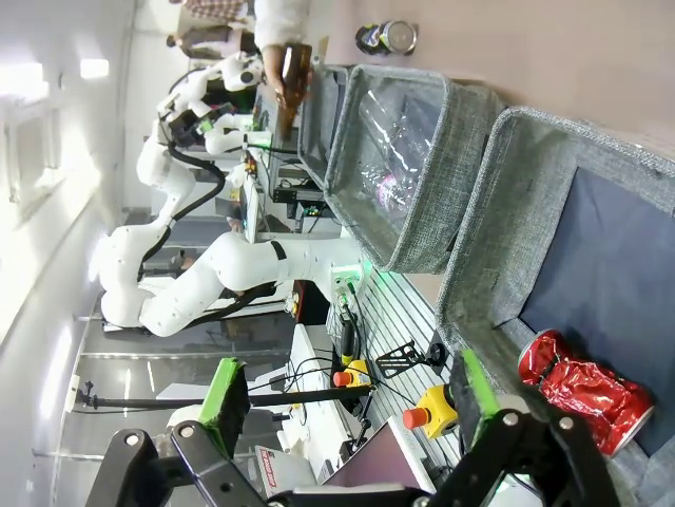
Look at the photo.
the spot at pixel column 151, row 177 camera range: 3.2 ft
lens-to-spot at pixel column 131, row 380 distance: 10.1 ft
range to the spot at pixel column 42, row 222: 8.6 ft
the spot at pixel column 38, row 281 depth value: 8.4 ft
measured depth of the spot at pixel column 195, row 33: 14.5 ft
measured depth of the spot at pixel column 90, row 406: 1.9 ft
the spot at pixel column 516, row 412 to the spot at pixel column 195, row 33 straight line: 18.9 ft
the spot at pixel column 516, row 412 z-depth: 0.3 ft
